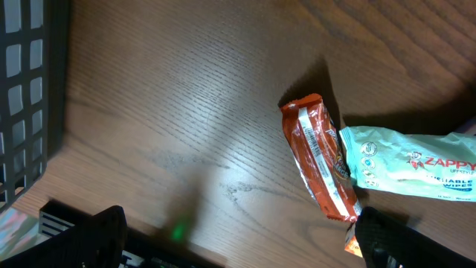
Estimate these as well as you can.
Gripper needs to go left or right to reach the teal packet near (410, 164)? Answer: right
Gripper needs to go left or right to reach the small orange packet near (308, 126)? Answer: right
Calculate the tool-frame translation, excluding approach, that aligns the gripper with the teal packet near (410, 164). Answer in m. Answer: 0.156m right, 0.048m down
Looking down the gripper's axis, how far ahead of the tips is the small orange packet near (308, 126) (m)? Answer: 0.141m
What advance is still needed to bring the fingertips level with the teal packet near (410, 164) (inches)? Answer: 4.4in
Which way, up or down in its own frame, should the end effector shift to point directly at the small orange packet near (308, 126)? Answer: down
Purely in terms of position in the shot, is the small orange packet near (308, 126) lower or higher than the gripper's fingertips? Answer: higher
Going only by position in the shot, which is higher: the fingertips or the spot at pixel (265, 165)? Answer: the spot at pixel (265, 165)
